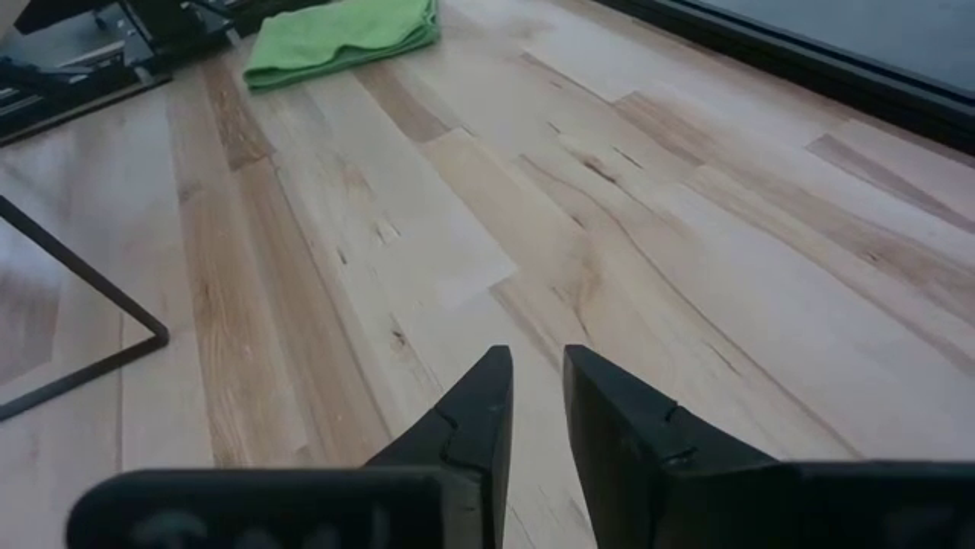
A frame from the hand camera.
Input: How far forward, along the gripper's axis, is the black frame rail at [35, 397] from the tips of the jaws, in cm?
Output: about 14.0 centimeters
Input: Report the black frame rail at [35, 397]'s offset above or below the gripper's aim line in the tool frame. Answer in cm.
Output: 10.6 centimeters down
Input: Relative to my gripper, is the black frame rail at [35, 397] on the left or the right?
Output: left
